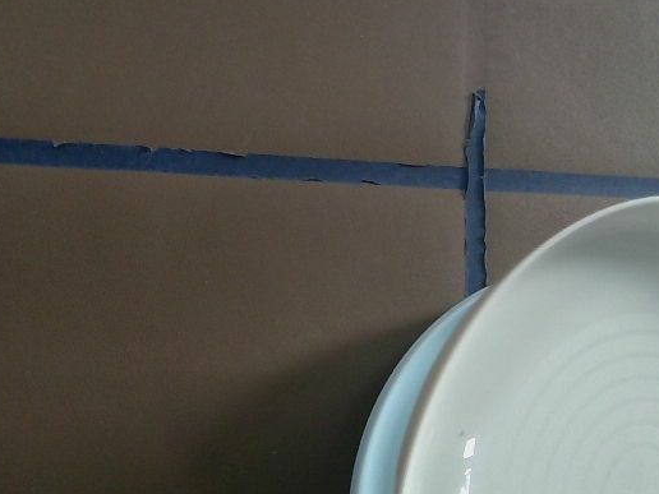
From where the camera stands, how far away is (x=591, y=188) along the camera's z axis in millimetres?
254

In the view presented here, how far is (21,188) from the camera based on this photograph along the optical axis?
217mm

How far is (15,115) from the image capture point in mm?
219

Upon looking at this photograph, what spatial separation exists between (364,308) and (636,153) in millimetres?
140

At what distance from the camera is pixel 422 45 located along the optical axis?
0.808 feet

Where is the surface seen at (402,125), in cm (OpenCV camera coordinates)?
(3.0, -4.9, 24.2)

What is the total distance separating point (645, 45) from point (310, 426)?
0.726 ft

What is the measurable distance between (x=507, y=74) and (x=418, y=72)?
0.040 m

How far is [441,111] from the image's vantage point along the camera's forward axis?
245 millimetres

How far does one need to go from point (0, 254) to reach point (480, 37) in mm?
204

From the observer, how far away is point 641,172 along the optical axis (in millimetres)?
259

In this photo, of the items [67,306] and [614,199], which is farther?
[614,199]

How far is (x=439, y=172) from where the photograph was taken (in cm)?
24.3

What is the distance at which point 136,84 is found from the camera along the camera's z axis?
227mm

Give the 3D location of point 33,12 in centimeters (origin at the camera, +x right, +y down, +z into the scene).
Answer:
(-10.8, -8.6, 22.3)

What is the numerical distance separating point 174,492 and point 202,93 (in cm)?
14.6

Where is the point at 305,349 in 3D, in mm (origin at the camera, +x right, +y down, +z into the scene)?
(-9, 38, 227)

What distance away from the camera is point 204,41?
0.761 ft

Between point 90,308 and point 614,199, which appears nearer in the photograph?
point 90,308

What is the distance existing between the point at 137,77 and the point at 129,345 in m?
0.099
